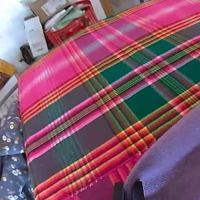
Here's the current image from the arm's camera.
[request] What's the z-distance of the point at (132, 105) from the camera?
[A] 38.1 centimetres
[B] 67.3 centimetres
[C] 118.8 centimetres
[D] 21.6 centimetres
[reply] D
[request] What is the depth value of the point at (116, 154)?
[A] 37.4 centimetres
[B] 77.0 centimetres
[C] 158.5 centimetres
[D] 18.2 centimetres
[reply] D
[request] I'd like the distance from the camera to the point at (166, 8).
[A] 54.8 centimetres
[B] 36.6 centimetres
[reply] B
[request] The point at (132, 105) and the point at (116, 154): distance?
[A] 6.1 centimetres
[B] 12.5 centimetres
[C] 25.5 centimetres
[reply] A
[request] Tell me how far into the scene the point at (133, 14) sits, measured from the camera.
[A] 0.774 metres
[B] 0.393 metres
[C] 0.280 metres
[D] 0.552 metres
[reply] B
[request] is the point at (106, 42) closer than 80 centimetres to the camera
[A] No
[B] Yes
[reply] B
